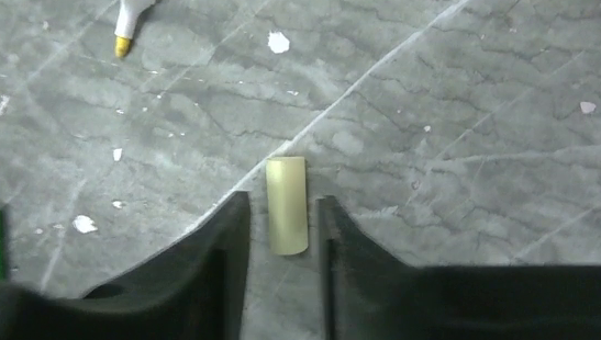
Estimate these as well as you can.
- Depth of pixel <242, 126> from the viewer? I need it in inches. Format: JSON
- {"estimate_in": 6.3}
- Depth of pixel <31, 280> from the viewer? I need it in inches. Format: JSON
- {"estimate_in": 7.0}
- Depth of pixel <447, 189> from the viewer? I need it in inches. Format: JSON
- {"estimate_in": 6.0}
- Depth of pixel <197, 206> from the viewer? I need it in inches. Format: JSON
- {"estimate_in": 6.5}
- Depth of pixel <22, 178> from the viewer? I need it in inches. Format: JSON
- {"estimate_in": 6.8}
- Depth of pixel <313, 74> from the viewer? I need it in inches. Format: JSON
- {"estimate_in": 6.1}
